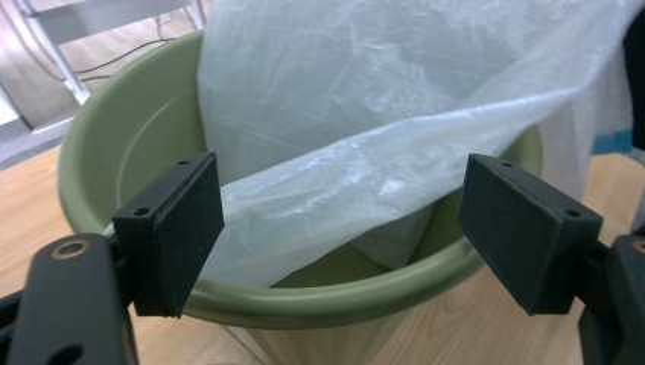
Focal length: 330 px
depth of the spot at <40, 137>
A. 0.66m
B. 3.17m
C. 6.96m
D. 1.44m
D.
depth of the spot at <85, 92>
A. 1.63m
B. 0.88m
A.
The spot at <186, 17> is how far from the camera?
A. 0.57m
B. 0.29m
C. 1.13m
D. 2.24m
D.
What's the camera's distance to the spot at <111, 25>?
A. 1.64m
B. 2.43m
A.
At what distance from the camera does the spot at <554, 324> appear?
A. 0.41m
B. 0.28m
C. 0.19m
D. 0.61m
B.
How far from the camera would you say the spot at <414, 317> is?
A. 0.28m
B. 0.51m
A.
